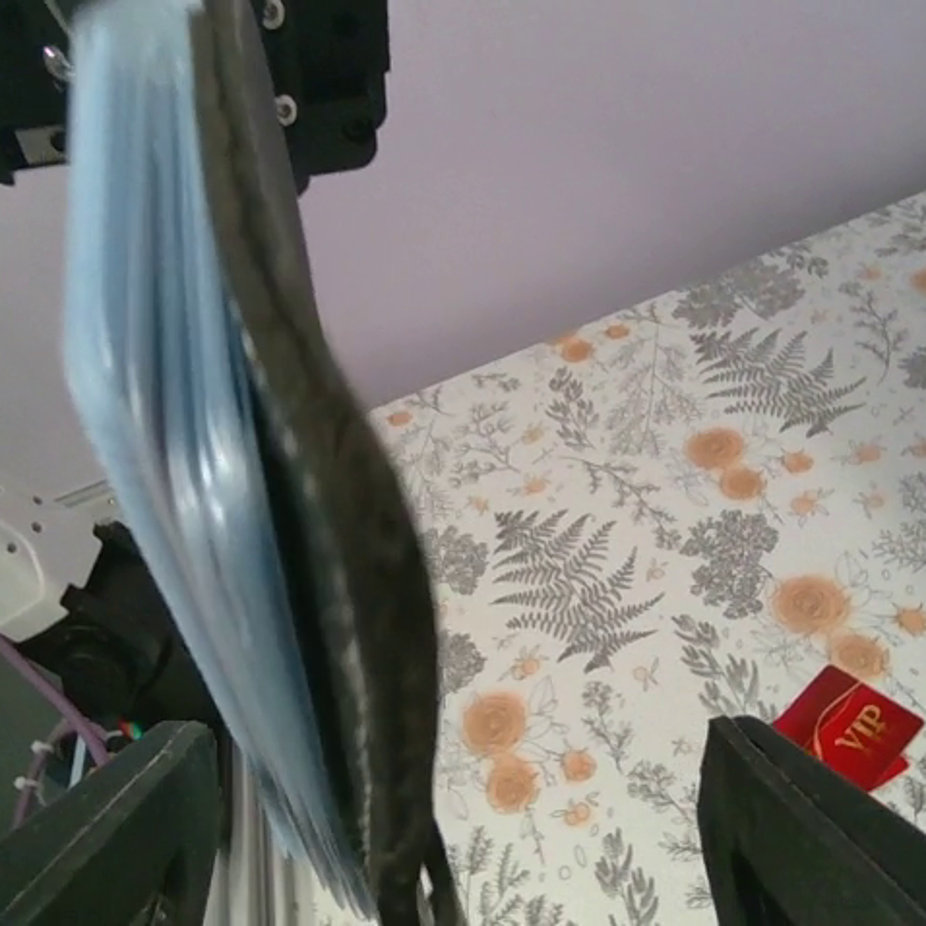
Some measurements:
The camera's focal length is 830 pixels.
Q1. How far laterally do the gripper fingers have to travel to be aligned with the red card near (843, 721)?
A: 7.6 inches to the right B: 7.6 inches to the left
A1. A: 7.6 inches to the right

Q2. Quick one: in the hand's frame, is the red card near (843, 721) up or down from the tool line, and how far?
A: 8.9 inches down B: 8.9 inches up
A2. A: 8.9 inches down

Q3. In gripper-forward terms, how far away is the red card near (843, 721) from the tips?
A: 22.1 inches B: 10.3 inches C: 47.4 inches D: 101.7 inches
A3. B: 10.3 inches

